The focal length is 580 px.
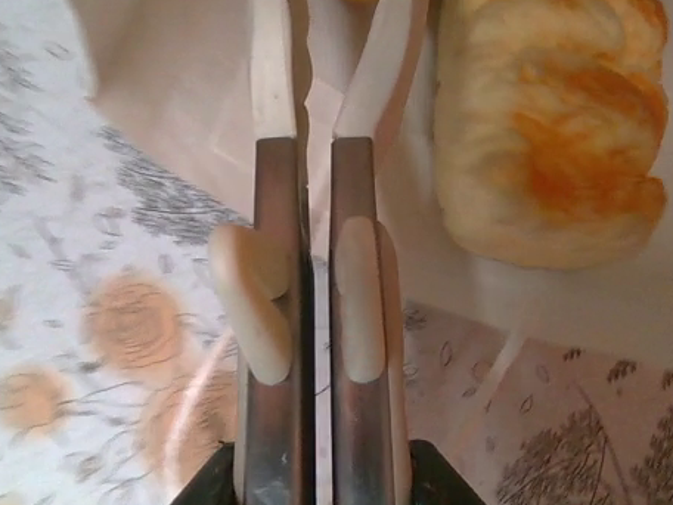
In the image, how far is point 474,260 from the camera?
0.658 feet

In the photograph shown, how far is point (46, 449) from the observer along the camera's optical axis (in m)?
0.168

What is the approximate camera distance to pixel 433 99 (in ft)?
0.669

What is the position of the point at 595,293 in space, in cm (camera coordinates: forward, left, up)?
(20.7, -9.2, -1.5)

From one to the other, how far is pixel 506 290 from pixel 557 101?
2.73 inches

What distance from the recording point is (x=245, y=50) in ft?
0.643

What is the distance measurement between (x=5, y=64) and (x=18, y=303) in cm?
7.7

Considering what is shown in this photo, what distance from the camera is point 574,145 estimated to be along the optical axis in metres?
0.158

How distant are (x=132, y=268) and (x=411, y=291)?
0.092 meters

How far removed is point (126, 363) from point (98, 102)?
3.34 inches

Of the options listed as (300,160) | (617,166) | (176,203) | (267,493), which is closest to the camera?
(267,493)

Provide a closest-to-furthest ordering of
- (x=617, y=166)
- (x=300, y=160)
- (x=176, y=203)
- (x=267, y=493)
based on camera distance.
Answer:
(x=267, y=493)
(x=300, y=160)
(x=617, y=166)
(x=176, y=203)

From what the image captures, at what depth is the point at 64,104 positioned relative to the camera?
183 mm

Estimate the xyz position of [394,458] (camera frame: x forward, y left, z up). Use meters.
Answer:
(0.074, -0.008, -0.027)

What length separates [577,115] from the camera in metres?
0.156

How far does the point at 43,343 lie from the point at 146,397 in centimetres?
3.6

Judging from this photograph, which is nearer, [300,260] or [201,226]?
[300,260]

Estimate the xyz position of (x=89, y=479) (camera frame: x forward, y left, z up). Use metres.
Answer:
(0.169, 0.076, -0.069)

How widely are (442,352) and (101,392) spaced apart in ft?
0.364

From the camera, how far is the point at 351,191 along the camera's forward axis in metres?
0.092

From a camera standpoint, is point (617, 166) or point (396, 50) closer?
point (396, 50)

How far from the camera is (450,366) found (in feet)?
0.636

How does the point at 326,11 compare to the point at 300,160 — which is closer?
the point at 300,160
